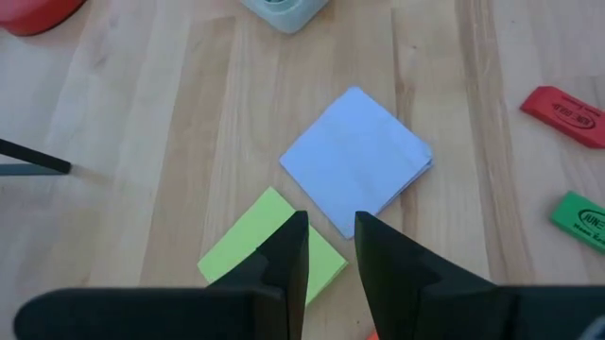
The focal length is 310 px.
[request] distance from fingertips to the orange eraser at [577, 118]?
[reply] 6.9 in
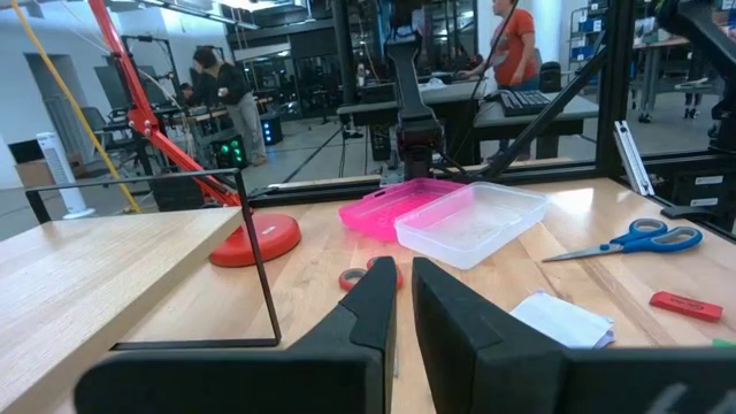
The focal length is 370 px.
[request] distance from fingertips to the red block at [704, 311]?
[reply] 14.3 in
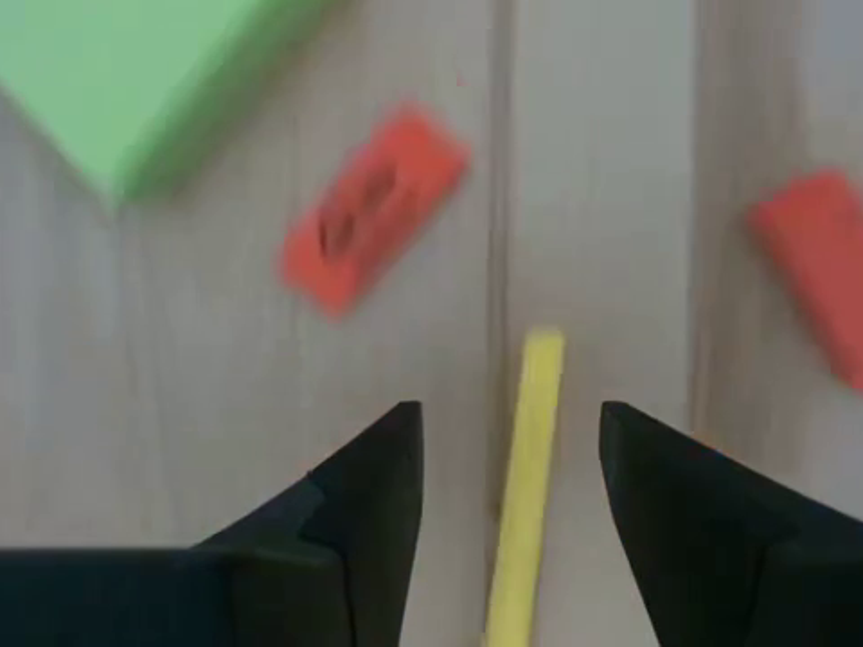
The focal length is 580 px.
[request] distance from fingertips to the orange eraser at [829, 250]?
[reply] 3.3 in
